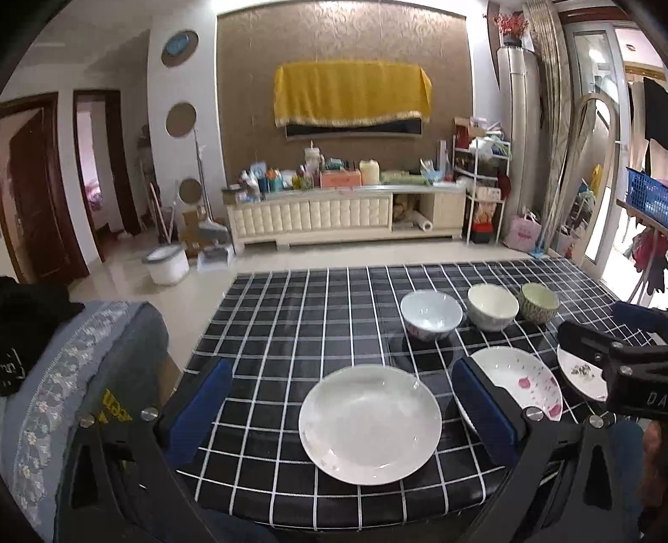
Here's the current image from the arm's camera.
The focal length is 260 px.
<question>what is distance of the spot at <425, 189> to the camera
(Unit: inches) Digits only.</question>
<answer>65.1</answer>
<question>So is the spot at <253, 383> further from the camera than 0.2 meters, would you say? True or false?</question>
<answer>true</answer>
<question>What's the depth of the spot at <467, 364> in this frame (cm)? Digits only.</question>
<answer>9.5</answer>
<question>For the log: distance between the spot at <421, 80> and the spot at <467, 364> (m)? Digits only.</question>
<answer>2.108</answer>
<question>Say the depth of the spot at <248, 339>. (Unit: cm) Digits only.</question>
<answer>45.7</answer>
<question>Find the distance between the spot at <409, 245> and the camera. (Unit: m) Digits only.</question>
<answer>1.786</answer>
